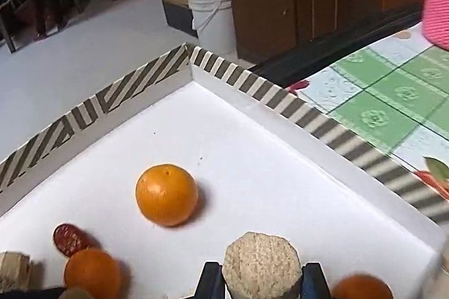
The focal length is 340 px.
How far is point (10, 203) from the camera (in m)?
0.191
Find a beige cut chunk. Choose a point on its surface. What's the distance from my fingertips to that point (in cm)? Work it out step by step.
Where the fingertips would meet: at (262, 278), depth ≈ 12.9 cm
Beige cut chunk: at (262, 275), depth ≈ 11.3 cm
Forward = object depth - fingertip depth = 11.3 - 12.9 = -1.6 cm
Right of the fingertips ≈ 0.0 cm
Down from the fingertips ≈ -0.6 cm
Straight-line distance = √(forward² + right² + down²) = √((-1.6)² + 0.0² + (-0.6)²) = 1.7 cm
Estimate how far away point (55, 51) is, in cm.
227.0
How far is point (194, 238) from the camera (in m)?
0.182
